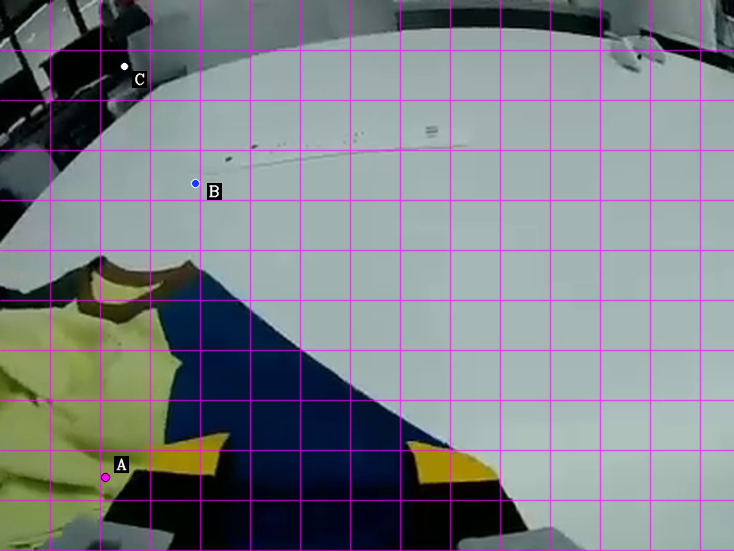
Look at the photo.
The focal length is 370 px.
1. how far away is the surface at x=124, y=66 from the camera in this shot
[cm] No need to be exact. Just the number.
181
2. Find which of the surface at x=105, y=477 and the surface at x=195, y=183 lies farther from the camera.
surface at x=195, y=183
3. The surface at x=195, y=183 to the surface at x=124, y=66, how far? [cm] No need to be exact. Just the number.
238
